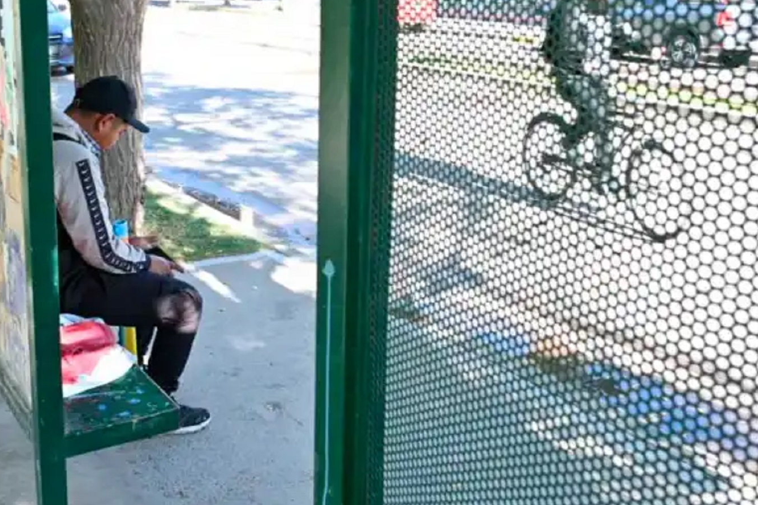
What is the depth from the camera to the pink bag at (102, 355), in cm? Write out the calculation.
Edge pixels: (67, 314), (67, 397)
Real size across the line of sight ≈ 28.2 cm
Size in the image = 397 - 314 = 83 px
Focal length ≈ 920 px
Depth = focal length · real size / size in the image = 920 · 28.2 / 83 = 312.6 cm
